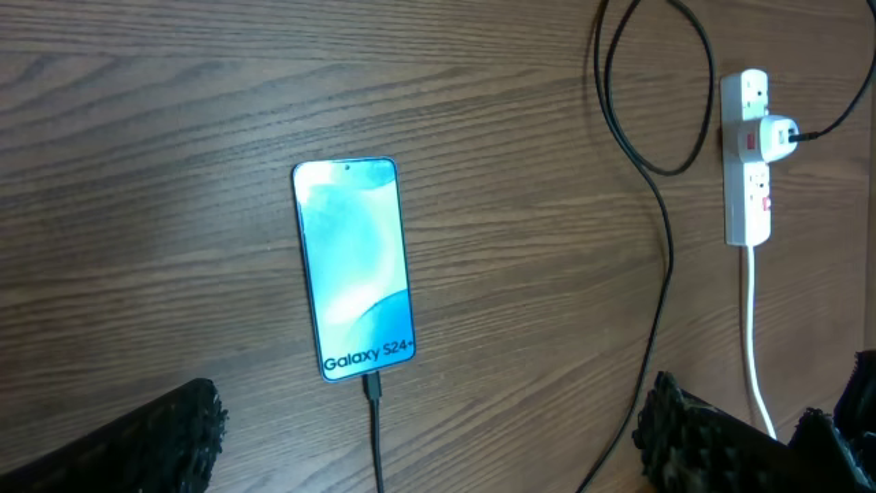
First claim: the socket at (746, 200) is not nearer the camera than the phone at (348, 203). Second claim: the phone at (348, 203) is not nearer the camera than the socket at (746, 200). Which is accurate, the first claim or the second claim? The first claim
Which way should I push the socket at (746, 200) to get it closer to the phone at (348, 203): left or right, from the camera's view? Left
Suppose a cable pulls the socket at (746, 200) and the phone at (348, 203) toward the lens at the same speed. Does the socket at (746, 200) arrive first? No
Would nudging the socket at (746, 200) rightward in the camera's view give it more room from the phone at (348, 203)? Yes
